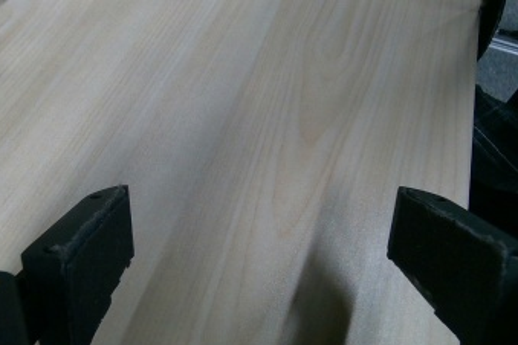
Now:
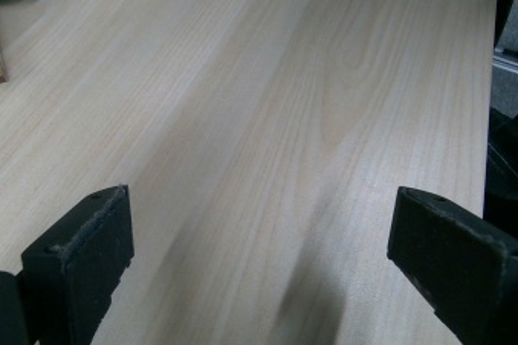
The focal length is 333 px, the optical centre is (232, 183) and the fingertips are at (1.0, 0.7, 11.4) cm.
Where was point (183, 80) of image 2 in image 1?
[156, 80]
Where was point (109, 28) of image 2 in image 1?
[79, 29]
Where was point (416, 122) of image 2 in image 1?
[398, 114]
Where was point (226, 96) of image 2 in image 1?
[201, 95]
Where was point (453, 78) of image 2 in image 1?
[436, 65]
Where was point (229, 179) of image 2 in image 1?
[205, 181]
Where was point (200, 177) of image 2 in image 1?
[176, 181]
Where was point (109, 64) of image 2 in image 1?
[79, 67]
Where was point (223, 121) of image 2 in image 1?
[199, 121]
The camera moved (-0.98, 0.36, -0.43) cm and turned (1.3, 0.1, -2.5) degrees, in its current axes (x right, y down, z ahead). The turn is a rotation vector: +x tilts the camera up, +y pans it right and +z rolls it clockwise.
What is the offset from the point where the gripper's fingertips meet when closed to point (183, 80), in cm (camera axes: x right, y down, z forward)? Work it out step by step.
Same point in image 1: (156, 80)
Lens distortion: small
With the camera's turn undone = (156, 80) rotated by (-1.3, -0.1, 2.5) degrees = (160, 85)
Shift in x = 160 - 183 = -23 px
Pixels from centre = 160 - 232 = -72 px
Depth = (focal length * move right - pixels from centre * move ahead) / shift = (333 * (-0.98) - (-72) * (-0.43)) / (-23) = (-326.34 - 30.96) / (-23) = -357.3 / (-23) = 15.5 cm
Right of the camera = (x - centre x) * depth / focal length = (183 - 232) * 15.5 / 333 = -2.3 cm
Down from the camera = (y - centre y) * depth / focal length = (80 - 183) * 15.5 / 333 = -4.8 cm
From the fingertips = (right, down, depth) - fingertips = (-2.3, -4.8, 15.5) - (1.0, 0.7, 11.4) = (-3.3, -5.5, 4.1) cm
Between the fingers? no
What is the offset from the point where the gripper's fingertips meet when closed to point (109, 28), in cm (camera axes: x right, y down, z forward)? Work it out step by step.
Same point in image 1: (79, 29)
Lens distortion: small
With the camera's turn undone = (79, 29) rotated by (-1.3, -0.1, 2.5) degrees = (87, 32)
Shift in x = 87 - 109 = -22 px
Pixels from centre = 87 - 232 = -145 px
Depth = (focal length * move right - pixels from centre * move ahead) / shift = (333 * (-0.98) - (-145) * (-0.43)) / (-22) = (-326.34 - 62.35) / (-22) = -388.69 / (-22) = 17.7 cm
Right of the camera = (x - centre x) * depth / focal length = (109 - 232) * 17.7 / 333 = -6.5 cm
Down from the camera = (y - centre y) * depth / focal length = (28 - 183) * 17.7 / 333 = -8.2 cm
From the fingertips = (right, down, depth) - fingertips = (-6.5, -8.2, 17.7) - (1.0, 0.7, 11.4) = (-7.5, -8.9, 6.3) cm
Between the fingers? no
